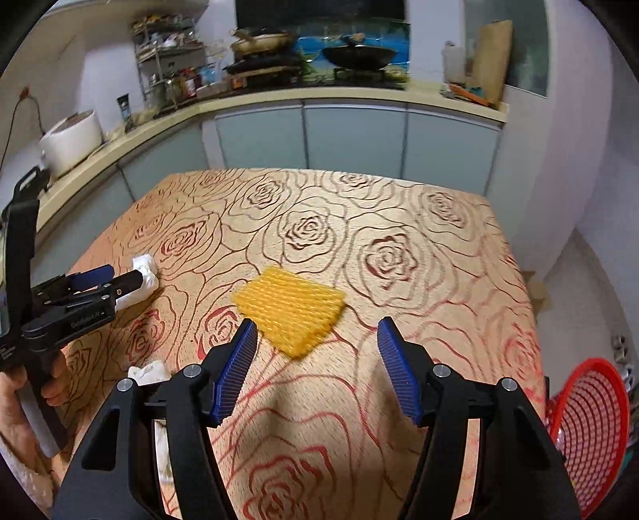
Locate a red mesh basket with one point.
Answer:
[590,424]

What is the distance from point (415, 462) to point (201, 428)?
0.140 meters

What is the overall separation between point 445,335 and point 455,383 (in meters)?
0.126

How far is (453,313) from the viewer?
0.190 metres

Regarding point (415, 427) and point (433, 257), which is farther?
point (433, 257)

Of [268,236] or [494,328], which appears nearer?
[494,328]

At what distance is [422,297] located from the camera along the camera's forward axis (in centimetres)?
20.5

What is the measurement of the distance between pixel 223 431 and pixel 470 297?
23.7 cm

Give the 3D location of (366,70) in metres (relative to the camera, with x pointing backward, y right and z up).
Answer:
(-0.791, 0.208, 0.815)

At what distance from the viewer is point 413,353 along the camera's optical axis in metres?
0.089

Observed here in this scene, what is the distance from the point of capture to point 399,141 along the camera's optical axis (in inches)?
30.12

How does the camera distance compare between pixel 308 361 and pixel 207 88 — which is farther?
pixel 207 88

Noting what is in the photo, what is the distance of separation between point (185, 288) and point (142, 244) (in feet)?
0.470

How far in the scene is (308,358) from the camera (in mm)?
174

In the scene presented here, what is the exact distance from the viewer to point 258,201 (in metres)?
0.339

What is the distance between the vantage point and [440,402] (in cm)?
6.0

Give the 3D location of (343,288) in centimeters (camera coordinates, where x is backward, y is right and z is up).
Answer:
(-21.9, 2.3, -2.3)

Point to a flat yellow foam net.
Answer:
[292,310]

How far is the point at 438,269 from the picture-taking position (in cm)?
22.7
